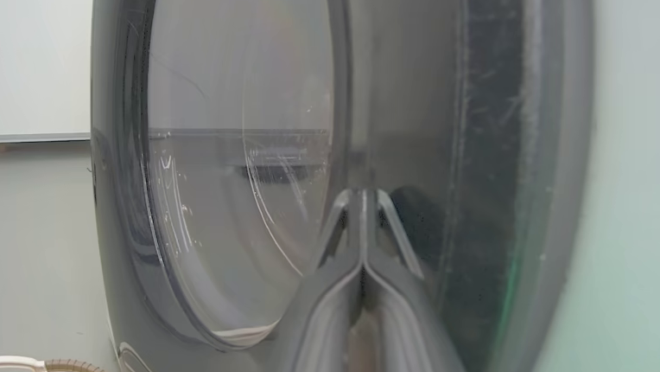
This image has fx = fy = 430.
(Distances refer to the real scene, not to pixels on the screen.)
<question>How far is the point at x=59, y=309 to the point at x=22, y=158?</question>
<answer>0.483 meters</answer>
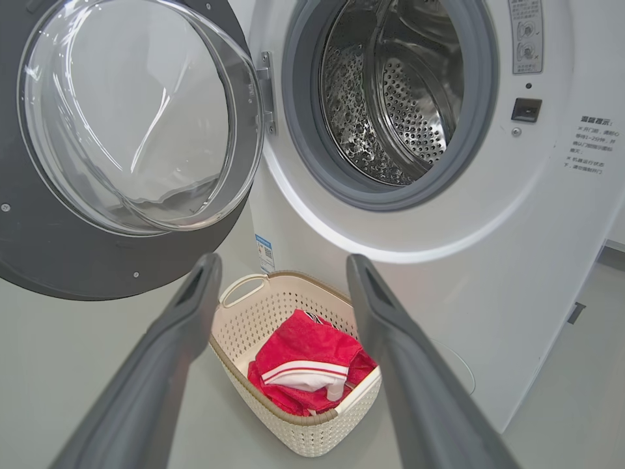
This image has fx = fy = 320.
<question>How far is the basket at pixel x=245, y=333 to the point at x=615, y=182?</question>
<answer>0.509 meters</answer>
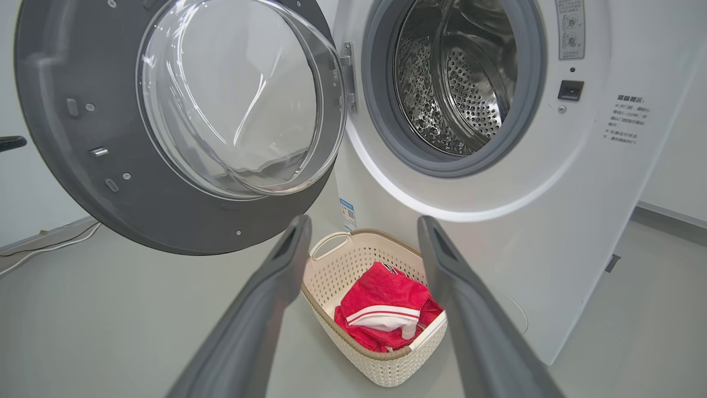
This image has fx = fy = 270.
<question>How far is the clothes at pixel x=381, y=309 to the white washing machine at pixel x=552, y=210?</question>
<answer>0.282 meters</answer>
